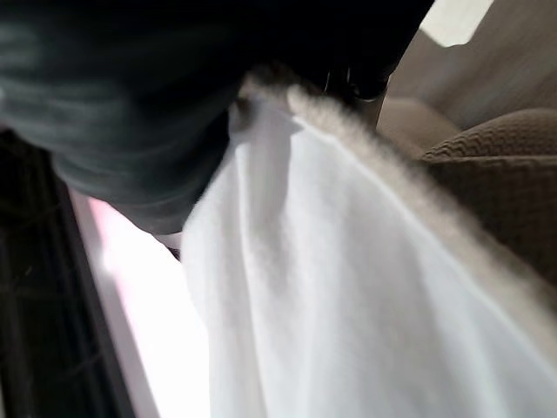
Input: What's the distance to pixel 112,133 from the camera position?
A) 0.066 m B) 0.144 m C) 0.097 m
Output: A
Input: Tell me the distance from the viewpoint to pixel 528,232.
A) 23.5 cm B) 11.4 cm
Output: B
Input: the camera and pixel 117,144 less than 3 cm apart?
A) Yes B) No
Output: B
